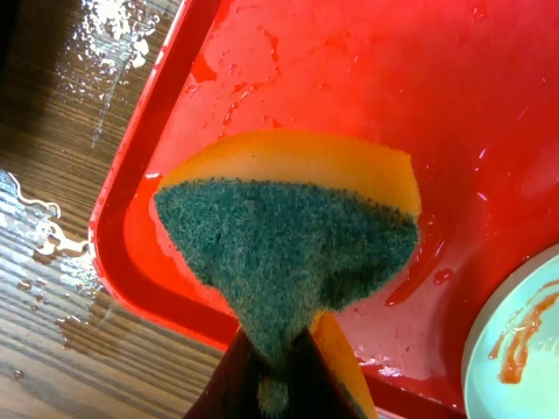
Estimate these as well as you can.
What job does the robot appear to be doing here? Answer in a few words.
Wiping a wet tray
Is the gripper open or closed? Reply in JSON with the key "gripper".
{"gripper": "closed"}
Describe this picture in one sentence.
A dark gripper pinches a green and orange sponge over a wet red tray on a wooden surface, with part of a stained pale dish at the right.
Which one is more distant from the lens: pixel [148, 56] or pixel [436, 298]?
pixel [436, 298]
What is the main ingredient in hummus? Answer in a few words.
Chickpeas
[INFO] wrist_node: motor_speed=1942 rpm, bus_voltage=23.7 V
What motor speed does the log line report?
The log line reports a motor speed of 1942 rpm.
Estimate how far from the lens the sponge at [287, 251] is. (in centimeters)
~8.0 centimeters
